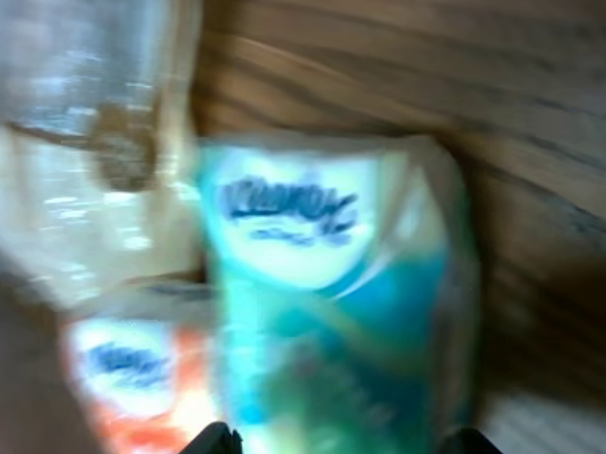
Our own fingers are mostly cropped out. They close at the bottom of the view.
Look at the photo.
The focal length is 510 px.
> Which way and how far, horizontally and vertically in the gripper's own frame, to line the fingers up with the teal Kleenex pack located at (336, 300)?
Left 0.3 centimeters and up 2.9 centimeters
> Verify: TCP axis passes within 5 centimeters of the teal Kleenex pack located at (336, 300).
Yes
